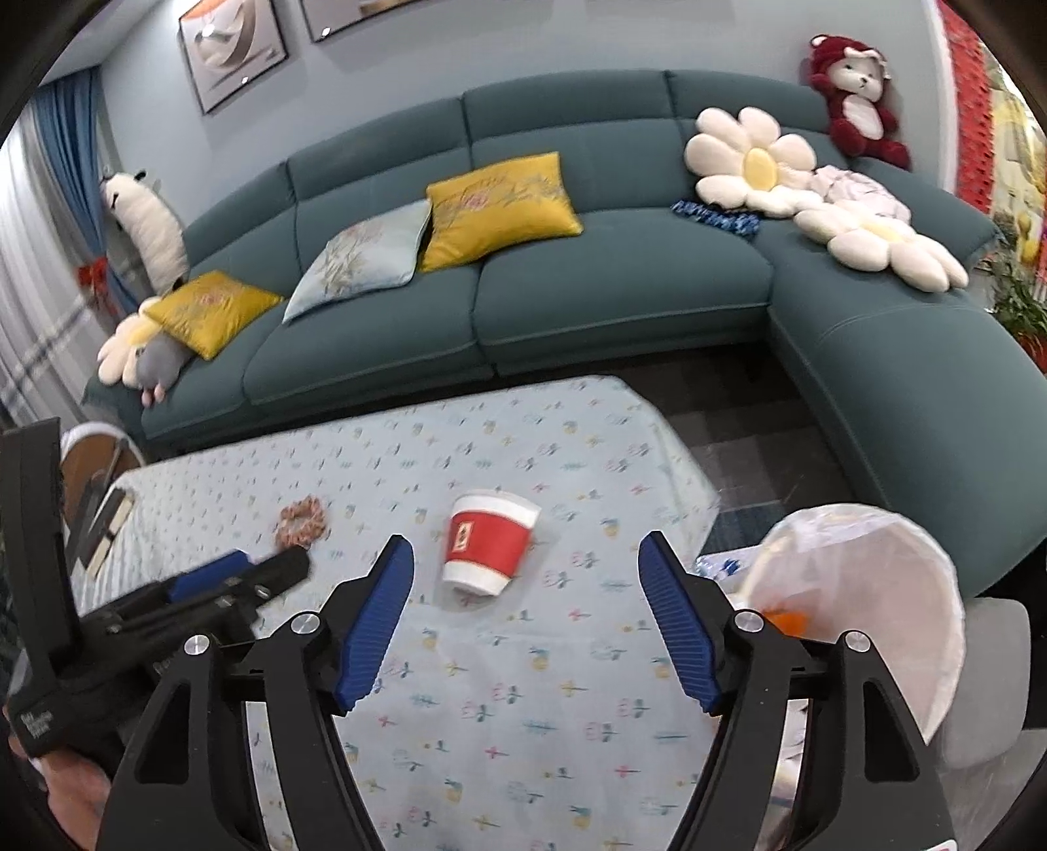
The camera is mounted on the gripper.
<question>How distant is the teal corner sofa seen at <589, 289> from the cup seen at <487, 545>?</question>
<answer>Roughly 64.8 cm in a straight line.</answer>
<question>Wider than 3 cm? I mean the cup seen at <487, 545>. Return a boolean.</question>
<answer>true</answer>
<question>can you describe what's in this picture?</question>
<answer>a gripper is reaching over a table with a patterned cover and a paper cup on it, in a living room with a big sofa, pillows and stuffed toys.</answer>
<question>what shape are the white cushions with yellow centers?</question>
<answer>they're shaped like flowers with rounded petals.</answer>
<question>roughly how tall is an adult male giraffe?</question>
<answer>about 5 to 5.5 meters</answer>
